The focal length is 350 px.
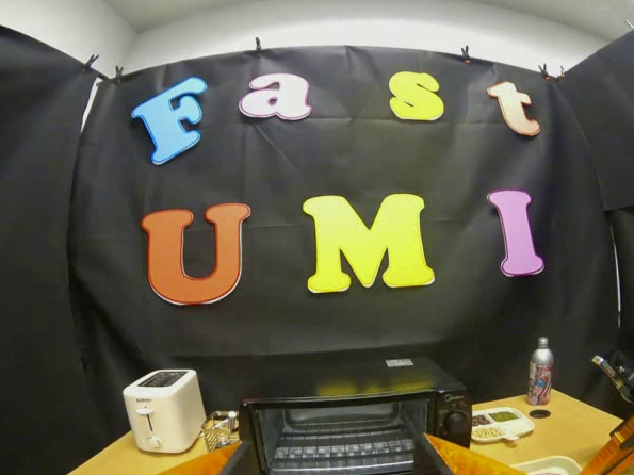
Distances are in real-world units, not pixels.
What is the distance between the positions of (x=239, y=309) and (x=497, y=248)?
2.324ft

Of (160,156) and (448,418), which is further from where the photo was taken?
(160,156)

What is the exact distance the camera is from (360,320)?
80.7 centimetres

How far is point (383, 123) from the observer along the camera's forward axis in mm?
965

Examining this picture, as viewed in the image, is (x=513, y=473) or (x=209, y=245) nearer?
(x=513, y=473)

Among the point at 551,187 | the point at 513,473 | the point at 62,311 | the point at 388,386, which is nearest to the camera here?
the point at 513,473

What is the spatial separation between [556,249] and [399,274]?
0.519 m

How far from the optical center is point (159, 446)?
47.4cm

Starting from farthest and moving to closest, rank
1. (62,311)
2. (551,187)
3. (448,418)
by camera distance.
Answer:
(551,187) → (62,311) → (448,418)

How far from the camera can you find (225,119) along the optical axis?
3.122 feet

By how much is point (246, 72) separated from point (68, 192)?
0.681m

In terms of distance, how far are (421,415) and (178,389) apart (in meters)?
0.450

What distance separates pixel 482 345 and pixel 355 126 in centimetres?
78.4

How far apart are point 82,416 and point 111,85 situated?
1209 millimetres

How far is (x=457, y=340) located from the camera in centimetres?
78.4

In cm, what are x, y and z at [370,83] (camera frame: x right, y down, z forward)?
(16.0, -57.5, 99.2)

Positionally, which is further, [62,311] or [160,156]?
[160,156]

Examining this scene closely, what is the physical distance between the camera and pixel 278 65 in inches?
39.46

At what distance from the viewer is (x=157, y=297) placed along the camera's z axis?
2.673ft

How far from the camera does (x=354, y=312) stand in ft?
2.667

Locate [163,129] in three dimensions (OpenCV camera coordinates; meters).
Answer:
(-0.470, -0.401, 0.940)

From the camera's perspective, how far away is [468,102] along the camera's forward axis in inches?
38.24

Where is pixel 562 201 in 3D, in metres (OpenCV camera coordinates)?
(0.761, -0.170, 0.873)
